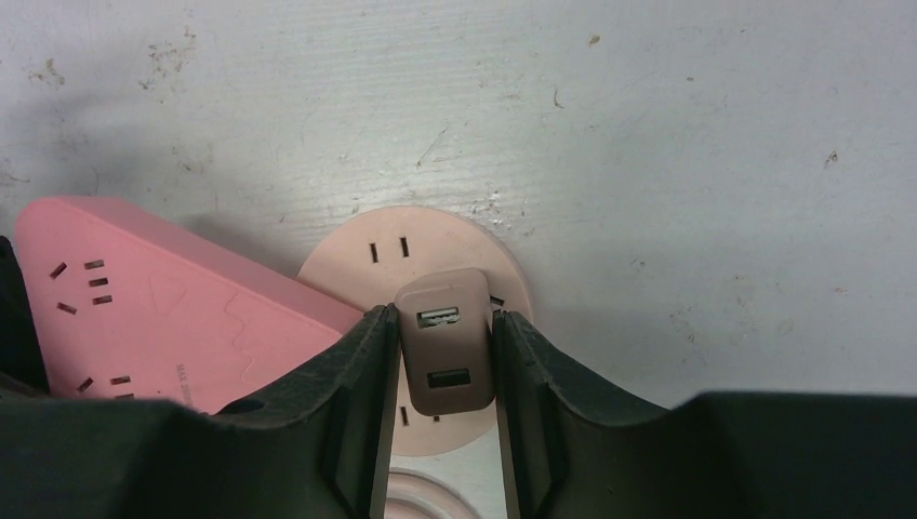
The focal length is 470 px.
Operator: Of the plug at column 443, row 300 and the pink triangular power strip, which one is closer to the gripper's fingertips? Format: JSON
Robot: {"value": "plug"}
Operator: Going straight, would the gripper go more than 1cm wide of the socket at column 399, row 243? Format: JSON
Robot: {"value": true}
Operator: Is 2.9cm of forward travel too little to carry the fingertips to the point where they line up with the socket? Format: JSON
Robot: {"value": true}
